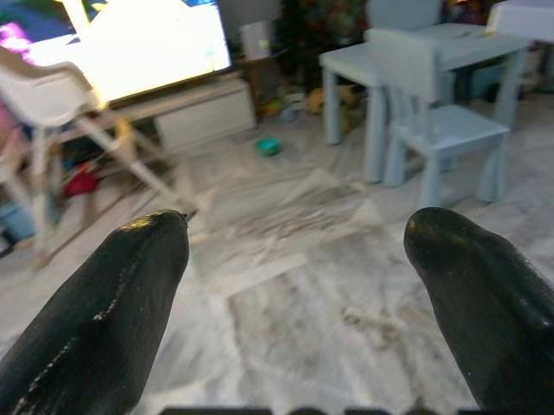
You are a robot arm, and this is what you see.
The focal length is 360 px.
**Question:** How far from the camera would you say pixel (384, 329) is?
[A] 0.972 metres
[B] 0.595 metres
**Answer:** [A] 0.972 metres

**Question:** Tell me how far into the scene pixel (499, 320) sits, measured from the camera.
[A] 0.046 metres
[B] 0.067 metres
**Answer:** [B] 0.067 metres

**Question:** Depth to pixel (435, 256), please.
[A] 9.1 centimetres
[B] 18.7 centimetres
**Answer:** [A] 9.1 centimetres

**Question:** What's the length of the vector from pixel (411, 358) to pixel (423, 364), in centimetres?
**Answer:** 2.8 centimetres

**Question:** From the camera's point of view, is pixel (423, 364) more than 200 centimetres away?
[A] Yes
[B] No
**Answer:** [B] No

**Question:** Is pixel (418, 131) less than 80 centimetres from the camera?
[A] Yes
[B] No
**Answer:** [B] No

